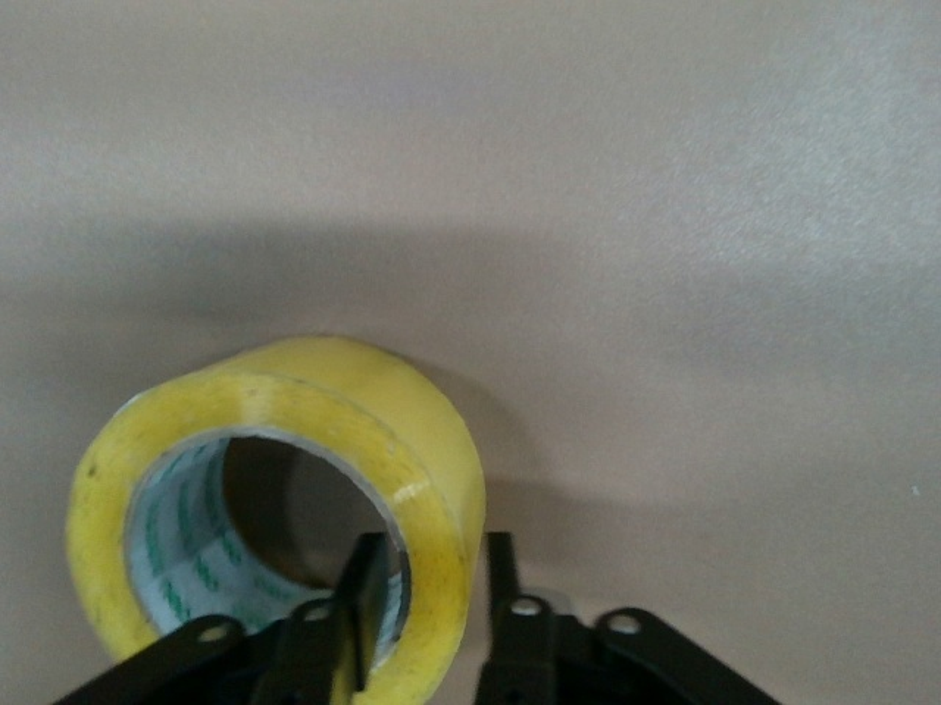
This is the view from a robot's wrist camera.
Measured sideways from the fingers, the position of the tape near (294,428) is 3.1 centimeters to the left.
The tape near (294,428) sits 13.1 centimeters from the camera.
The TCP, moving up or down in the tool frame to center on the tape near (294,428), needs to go 4.6 centimeters up.
